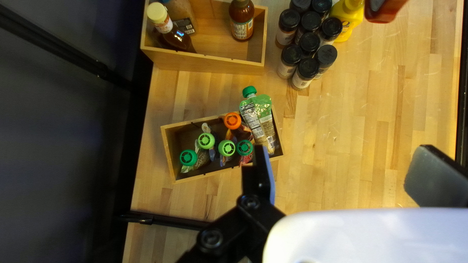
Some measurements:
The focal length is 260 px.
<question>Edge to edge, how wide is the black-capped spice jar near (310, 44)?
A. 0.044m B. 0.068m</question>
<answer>A</answer>
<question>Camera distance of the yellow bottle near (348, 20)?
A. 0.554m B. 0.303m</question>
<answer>A</answer>
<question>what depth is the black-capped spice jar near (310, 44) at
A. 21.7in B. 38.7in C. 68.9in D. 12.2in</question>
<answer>A</answer>
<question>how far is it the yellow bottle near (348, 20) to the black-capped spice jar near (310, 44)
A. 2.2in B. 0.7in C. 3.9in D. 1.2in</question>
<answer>C</answer>
